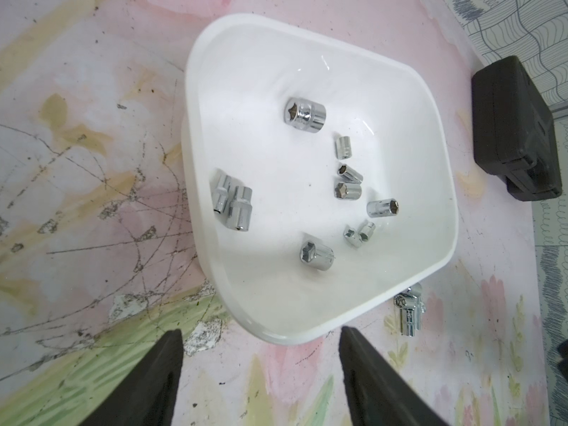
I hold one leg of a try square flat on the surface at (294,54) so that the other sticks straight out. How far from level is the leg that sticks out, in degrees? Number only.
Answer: 4
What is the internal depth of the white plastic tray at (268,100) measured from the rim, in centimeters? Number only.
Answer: 6.1
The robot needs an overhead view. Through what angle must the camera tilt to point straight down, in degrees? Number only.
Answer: 35
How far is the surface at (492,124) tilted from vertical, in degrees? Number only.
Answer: 0
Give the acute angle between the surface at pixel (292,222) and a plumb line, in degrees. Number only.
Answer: 89
